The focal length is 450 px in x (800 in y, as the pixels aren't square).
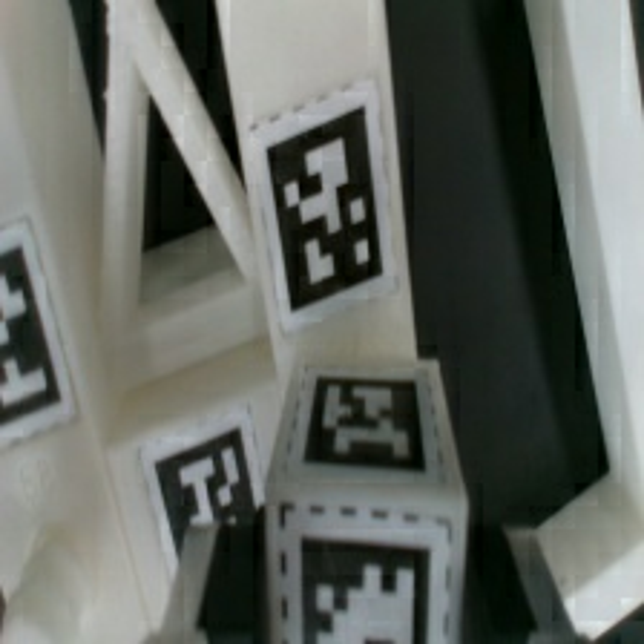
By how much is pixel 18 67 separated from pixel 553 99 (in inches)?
6.77

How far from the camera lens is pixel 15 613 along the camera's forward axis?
96 mm

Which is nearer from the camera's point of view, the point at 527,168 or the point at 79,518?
the point at 79,518

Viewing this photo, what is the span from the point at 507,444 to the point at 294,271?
0.16 meters

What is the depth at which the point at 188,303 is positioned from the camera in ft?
0.37

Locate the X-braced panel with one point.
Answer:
(173,202)

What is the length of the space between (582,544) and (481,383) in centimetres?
6.1

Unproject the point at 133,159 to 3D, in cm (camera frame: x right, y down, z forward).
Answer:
(-4.5, -2.1, 10.7)

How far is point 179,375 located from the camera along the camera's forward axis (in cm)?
11.3

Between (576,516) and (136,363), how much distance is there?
7.95 inches

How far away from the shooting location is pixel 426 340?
0.681 ft

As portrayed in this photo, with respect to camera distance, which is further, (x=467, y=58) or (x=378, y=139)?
(x=467, y=58)

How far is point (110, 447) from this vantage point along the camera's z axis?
0.11 metres

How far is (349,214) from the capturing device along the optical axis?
9.7 cm

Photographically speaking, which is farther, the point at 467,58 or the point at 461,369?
the point at 461,369

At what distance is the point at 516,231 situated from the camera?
19.8 cm

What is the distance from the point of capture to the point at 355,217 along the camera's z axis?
0.10 m

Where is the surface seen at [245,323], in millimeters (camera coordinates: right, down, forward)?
(-20, 1, 112)
